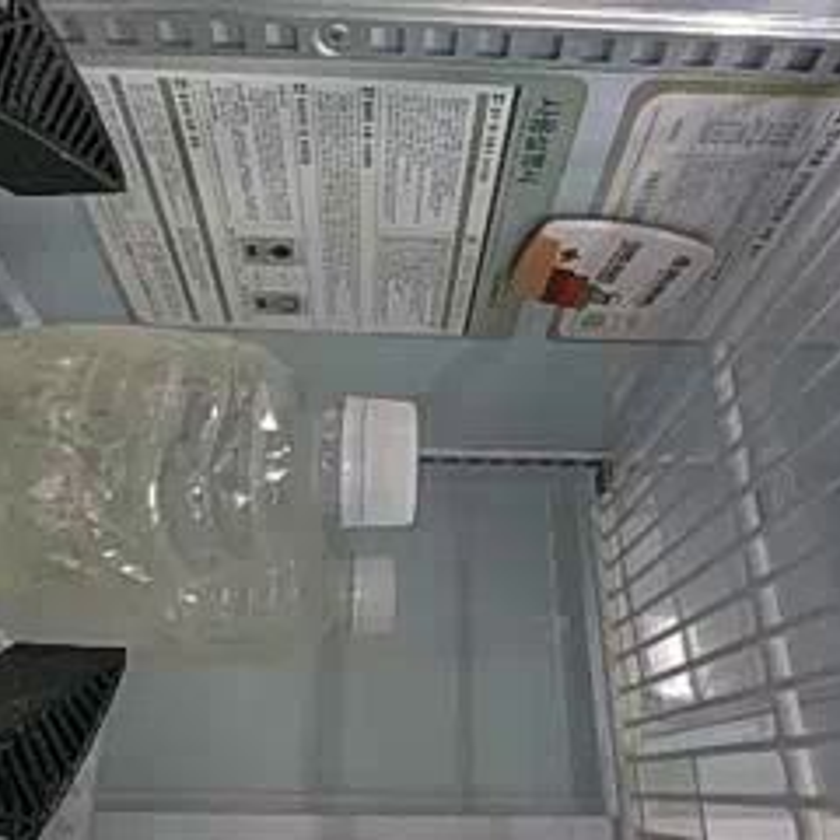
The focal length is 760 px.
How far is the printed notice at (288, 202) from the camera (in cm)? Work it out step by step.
True span ~ 12.6 cm
Endpoints: (122, 195), (493, 211)
Span in the image = sqrt((493 - 122)**2 + (211 - 195)**2) = 371 px
Distance = focal length * true span / span in the image = 760 * 12.6 / 371 = 25.8 cm
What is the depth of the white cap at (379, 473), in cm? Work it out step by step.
True span ~ 2.9 cm
Endpoints: (376, 528), (383, 402)
Span in the image = sqrt((383 - 376)**2 + (528 - 402)**2) = 126 px
Distance = focal length * true span / span in the image = 760 * 2.9 / 126 = 17.5 cm
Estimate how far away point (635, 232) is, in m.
0.262
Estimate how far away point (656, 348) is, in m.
0.335
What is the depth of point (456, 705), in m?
0.423
